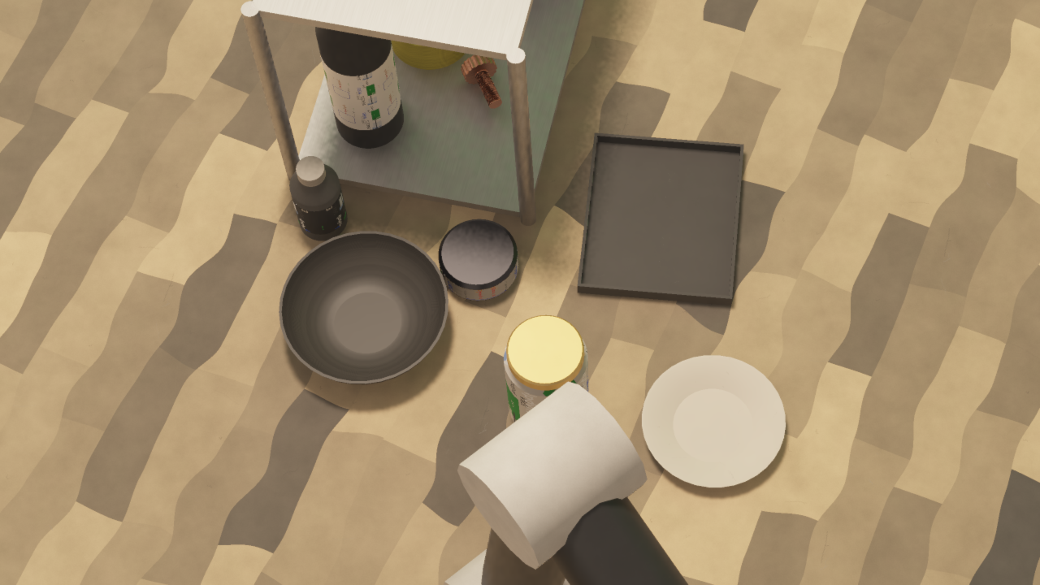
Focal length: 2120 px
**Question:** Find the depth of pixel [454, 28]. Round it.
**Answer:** 2.0 meters.

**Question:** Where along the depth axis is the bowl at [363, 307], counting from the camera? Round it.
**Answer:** 2.3 meters.

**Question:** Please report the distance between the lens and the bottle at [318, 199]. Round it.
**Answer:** 2.2 meters.

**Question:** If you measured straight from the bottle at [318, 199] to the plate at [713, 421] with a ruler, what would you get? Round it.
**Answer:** 0.5 meters.

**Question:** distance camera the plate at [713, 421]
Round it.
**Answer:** 2.2 meters.

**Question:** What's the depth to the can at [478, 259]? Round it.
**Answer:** 2.3 meters.

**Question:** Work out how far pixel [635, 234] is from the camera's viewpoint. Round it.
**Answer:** 2.3 meters.

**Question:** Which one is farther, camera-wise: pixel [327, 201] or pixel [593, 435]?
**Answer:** Pixel [327, 201].

